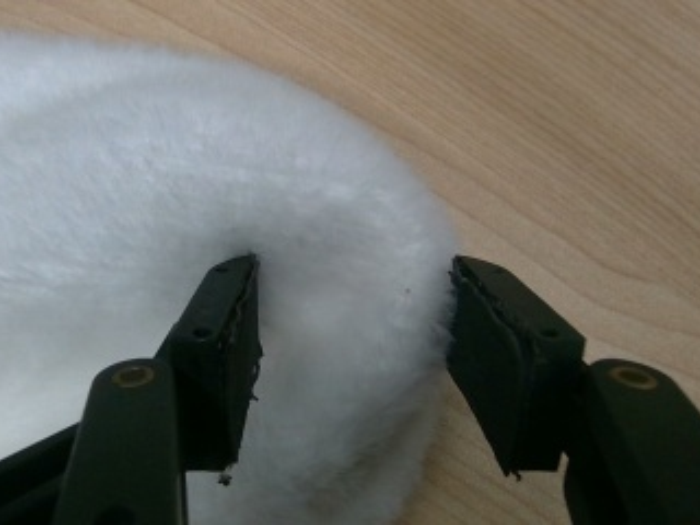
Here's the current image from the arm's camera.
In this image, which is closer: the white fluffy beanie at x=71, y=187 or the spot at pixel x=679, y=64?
white fluffy beanie at x=71, y=187
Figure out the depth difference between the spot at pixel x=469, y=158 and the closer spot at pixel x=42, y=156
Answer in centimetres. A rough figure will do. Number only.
3
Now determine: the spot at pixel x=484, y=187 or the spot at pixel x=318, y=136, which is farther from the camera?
spot at pixel x=484, y=187
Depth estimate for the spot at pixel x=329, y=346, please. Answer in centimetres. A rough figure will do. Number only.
10
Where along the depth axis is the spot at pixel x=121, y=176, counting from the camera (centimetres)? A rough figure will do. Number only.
10
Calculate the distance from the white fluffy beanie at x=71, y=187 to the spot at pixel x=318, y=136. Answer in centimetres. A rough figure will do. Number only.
6
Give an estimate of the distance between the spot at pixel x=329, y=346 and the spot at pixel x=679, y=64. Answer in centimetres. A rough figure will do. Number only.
13
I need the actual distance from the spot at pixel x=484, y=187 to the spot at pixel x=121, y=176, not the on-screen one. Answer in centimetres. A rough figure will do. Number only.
9
